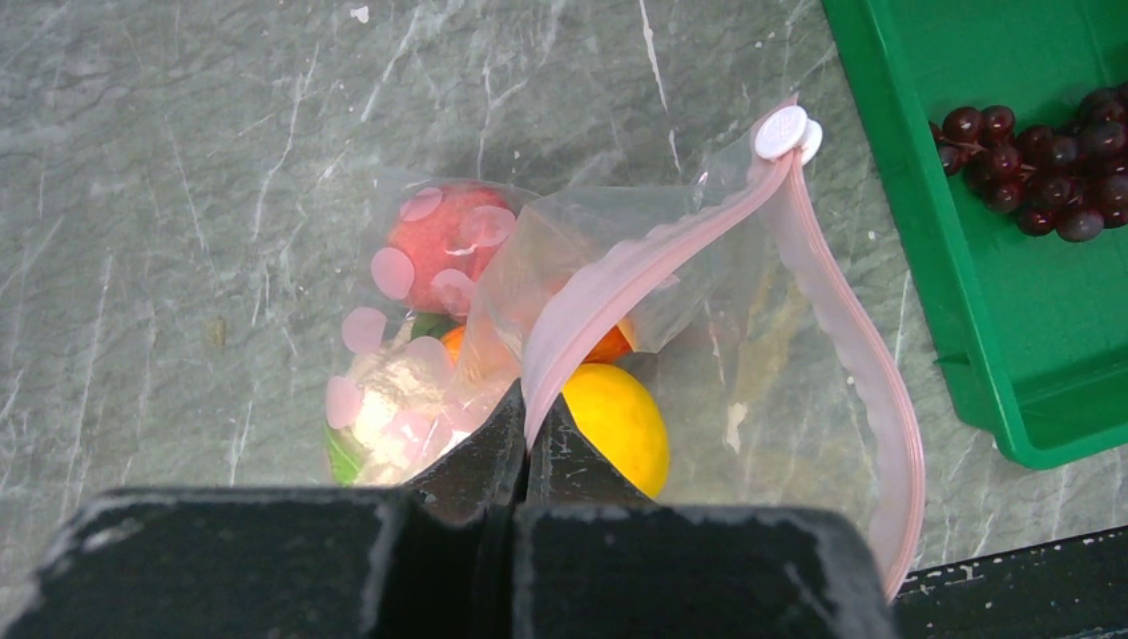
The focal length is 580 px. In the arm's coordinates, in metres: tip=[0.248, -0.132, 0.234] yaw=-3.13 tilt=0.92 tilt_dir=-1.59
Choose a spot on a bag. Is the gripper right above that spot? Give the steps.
Bag: pixel (648, 262)
Spot straight below the gripper: (538, 362)
Error right in the image ≈ 0.023 m
Error up in the image ≈ 0.029 m
Image right, in the arm's axes = (cos(yaw), sin(yaw)) = (cos(-3.13), sin(-3.13)) = (-1.000, -0.012)
Image up, in the arm's axes = (-sin(yaw), cos(yaw)) = (0.012, -1.000)
Move = error right × image right + error up × image up = 0.023 × (-1.000, -0.012) + 0.029 × (0.012, -1.000) = (-0.023, -0.029) m
New position = tip + move = (0.248, -0.132) + (-0.023, -0.029) = (0.225, -0.161) m
Distance to move = √((-0.023)² + (-0.029)²) = 0.037 m
Lined up (within 0.02 m)? 0.037 ≥ 0.02, so no
